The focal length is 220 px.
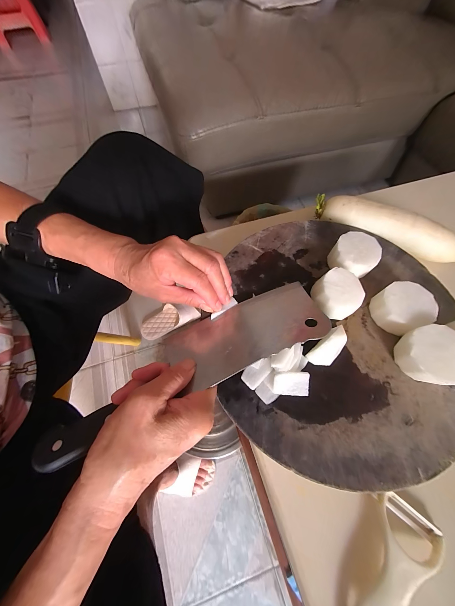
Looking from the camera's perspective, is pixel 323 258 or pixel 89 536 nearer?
pixel 89 536

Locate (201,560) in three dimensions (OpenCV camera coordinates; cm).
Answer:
(-6.3, 61.5, 52.8)

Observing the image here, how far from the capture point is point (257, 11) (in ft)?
2.796

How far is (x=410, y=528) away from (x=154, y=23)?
1555mm

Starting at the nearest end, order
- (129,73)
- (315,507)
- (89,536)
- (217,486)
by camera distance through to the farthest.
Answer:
(89,536) → (315,507) → (217,486) → (129,73)

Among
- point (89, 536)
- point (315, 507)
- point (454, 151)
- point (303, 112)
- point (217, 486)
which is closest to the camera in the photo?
point (89, 536)

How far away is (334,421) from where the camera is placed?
21.2 centimetres

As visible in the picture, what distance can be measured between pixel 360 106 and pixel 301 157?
207 millimetres

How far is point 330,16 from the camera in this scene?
0.929 metres

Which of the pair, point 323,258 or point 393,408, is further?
point 323,258

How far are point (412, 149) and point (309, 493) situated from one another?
123.1cm

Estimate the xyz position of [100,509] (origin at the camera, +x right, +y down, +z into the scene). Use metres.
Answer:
(-0.077, 0.124, 0.133)

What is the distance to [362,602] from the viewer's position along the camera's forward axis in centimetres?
18.4

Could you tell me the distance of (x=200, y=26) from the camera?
81.2cm

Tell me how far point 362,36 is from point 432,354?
4.505 feet

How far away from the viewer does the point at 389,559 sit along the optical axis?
0.191 metres

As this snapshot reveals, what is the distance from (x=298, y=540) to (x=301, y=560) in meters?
0.013

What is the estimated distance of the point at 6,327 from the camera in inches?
10.74

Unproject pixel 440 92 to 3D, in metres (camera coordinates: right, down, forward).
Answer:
(0.722, -0.714, 0.748)

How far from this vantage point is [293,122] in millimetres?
676

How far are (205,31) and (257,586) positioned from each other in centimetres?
165.3

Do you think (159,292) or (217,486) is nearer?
(159,292)

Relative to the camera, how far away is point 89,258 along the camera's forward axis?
248 mm
